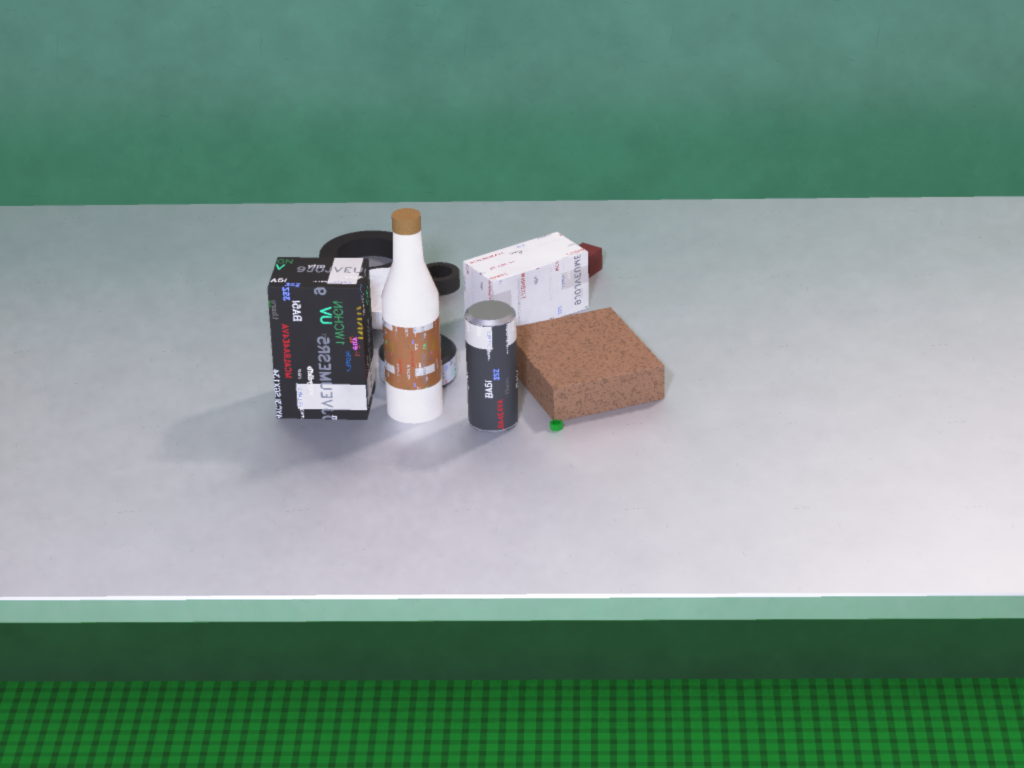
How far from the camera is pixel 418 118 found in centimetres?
364.7

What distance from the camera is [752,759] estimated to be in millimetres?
3888

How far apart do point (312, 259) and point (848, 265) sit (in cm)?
67.6

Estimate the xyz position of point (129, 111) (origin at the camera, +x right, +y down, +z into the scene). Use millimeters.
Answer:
(-485, -346, 3653)

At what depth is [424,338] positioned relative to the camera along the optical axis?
9.858ft

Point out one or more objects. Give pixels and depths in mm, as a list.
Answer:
- box (587, 365): 3066 mm

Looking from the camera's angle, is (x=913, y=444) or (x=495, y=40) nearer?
(x=913, y=444)

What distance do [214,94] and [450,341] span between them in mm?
672

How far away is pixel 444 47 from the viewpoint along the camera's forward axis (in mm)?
3599

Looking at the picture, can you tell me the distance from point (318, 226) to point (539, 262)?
374 millimetres

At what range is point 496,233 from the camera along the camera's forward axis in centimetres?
344.4

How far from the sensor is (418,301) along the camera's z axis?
2.984m

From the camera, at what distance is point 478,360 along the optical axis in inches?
117.55

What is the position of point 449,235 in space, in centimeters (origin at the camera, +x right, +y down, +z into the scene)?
(-7.5, -17.8, 344.2)

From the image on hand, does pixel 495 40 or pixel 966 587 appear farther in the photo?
pixel 495 40

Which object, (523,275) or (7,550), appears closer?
(7,550)

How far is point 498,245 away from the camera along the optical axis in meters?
3.416

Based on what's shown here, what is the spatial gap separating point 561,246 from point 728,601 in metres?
0.632
